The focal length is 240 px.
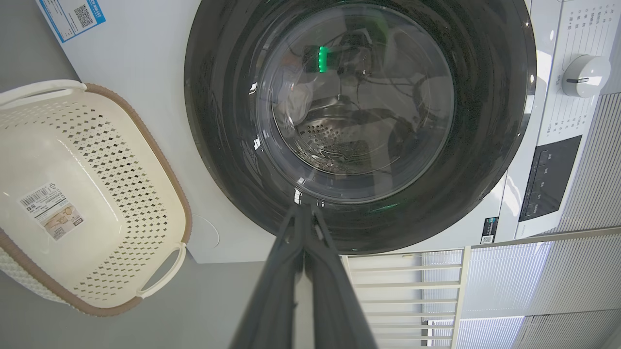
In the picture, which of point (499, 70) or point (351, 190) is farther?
point (351, 190)

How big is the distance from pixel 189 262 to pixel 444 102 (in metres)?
0.609

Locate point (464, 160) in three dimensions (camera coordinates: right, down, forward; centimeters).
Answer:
(21.0, -1.3, 31.9)

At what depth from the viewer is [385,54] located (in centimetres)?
30.8

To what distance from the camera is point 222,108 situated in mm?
322

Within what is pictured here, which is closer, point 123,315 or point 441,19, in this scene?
point 441,19

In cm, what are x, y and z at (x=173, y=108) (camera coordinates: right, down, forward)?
(-21.3, -9.5, 36.4)

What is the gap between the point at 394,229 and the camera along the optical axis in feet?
1.248

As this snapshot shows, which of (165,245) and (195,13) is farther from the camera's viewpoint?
(165,245)

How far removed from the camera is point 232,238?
0.501 metres

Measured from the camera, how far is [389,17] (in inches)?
10.87

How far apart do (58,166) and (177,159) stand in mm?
165

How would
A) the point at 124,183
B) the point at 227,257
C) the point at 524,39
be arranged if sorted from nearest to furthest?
the point at 524,39 < the point at 124,183 < the point at 227,257

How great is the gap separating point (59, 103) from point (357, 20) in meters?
0.388

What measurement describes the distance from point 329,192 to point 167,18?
0.339 metres

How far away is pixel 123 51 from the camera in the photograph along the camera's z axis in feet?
1.081

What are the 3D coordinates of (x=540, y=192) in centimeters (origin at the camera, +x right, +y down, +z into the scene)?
(34.9, 3.5, 34.6)

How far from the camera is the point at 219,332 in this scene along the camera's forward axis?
61.7 centimetres

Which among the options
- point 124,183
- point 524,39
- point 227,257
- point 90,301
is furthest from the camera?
point 227,257

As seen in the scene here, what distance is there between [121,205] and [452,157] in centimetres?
55.3

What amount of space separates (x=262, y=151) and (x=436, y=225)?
0.292 meters

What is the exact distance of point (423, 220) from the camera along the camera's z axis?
0.365 metres

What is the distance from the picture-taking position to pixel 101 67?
0.347 meters
